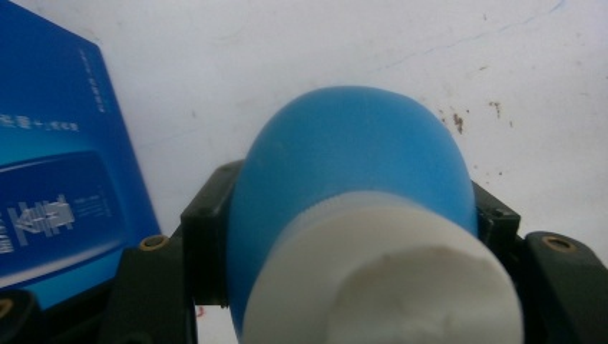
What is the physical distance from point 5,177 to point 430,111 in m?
0.270

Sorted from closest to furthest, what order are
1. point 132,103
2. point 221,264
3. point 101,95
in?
point 221,264 → point 101,95 → point 132,103

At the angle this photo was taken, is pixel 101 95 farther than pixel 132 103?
No

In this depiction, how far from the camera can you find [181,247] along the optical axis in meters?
0.073

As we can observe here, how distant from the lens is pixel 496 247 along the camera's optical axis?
0.257 feet

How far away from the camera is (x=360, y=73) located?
0.824 feet

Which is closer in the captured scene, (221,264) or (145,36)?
(221,264)

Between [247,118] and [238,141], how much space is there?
2.0cm

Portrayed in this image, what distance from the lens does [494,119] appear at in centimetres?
25.4

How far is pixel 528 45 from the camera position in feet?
0.815

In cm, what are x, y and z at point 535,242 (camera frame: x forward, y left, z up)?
(7.2, -5.4, -1.6)

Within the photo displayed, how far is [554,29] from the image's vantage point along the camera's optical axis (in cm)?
24.7

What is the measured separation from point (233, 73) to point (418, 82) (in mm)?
150

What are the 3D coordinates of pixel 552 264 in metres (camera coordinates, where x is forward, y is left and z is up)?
(0.066, -0.053, -0.020)

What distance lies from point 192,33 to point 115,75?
7.2cm

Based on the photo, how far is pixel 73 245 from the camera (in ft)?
0.558

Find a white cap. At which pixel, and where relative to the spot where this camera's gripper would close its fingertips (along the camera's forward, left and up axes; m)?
(359, 237), offset (-0.059, 0.000, -0.004)

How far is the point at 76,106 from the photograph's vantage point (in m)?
0.202
